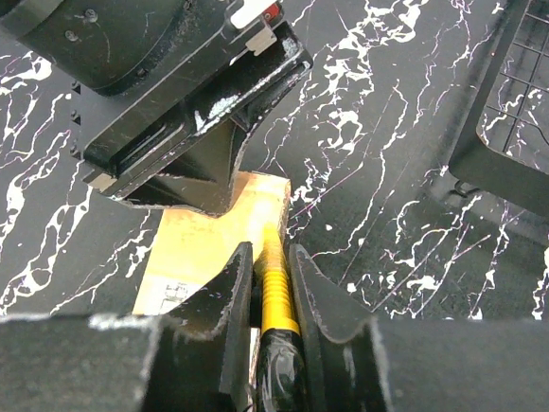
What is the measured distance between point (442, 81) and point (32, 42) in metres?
0.322

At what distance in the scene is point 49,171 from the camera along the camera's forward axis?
12.75 inches

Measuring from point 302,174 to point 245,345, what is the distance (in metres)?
0.227

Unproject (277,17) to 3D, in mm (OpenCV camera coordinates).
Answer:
(1, -65, 128)

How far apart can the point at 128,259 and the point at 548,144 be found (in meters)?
0.342

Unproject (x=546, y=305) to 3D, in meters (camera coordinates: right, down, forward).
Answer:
(0.195, 0.071, 0.263)

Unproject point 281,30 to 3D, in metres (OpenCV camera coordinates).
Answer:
(0.003, -0.063, 0.132)

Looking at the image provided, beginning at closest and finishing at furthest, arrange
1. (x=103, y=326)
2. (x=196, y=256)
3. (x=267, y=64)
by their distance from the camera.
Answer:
1. (x=103, y=326)
2. (x=267, y=64)
3. (x=196, y=256)

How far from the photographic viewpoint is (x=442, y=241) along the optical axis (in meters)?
0.284

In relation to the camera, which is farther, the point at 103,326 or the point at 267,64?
the point at 267,64

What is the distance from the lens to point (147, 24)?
0.119 meters

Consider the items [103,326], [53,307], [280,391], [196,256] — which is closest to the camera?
[103,326]

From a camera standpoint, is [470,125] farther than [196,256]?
Yes

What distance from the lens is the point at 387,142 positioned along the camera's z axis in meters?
0.315

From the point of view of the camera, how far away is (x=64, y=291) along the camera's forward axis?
28.6 centimetres

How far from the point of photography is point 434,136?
12.38 inches

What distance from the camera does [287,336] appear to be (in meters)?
0.092

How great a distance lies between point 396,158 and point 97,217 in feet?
0.832

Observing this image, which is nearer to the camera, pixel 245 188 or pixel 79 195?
pixel 245 188

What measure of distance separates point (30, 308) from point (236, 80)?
0.259m

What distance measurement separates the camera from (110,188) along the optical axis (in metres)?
0.146

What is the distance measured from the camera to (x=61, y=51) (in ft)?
0.382

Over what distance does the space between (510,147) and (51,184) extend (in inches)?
15.47
